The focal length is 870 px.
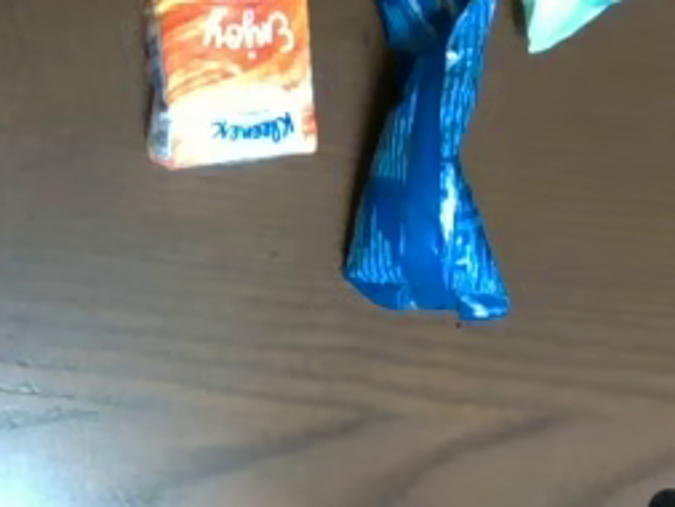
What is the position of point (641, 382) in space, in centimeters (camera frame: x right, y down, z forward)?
(13.1, 5.7, 40.4)

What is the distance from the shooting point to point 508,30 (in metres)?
0.353

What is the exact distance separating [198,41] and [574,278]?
19.8 cm

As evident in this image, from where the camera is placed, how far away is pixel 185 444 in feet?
1.067

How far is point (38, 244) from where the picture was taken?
0.292 meters

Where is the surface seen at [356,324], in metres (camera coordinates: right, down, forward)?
(0.006, 0.028, 0.346)

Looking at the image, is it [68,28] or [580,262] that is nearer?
[68,28]

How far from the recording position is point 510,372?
377mm

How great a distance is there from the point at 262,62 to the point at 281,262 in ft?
0.276

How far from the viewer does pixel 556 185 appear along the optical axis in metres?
0.372

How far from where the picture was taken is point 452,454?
1.220ft

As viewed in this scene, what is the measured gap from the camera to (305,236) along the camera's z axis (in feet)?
1.088

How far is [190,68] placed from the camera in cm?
26.9

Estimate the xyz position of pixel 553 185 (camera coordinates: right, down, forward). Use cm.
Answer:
(8.7, -2.8, 37.1)

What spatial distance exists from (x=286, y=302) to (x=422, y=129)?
85 mm

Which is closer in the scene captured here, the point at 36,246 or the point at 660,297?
the point at 36,246

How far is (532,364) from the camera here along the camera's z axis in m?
0.380

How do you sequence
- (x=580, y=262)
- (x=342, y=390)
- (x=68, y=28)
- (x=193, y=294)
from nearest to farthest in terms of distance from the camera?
1. (x=68, y=28)
2. (x=193, y=294)
3. (x=342, y=390)
4. (x=580, y=262)

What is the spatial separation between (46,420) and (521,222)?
0.204 m

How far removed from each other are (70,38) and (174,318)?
10.7cm

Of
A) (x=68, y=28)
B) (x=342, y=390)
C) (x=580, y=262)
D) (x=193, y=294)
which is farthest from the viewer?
(x=580, y=262)

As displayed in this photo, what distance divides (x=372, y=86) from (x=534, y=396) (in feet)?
0.493

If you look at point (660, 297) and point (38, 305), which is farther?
point (660, 297)
